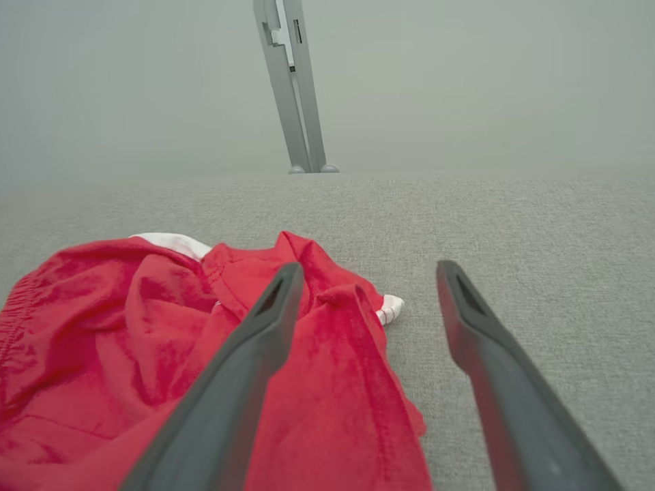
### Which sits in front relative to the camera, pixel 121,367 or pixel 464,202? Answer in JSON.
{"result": "pixel 121,367"}

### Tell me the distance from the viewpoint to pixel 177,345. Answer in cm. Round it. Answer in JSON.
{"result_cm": 18}

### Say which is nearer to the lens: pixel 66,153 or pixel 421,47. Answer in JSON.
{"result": "pixel 421,47"}

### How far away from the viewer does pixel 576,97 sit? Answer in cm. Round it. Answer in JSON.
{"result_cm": 53}

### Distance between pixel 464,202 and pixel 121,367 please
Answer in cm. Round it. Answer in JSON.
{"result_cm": 28}

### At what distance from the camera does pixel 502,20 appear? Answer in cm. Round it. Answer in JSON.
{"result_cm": 49}

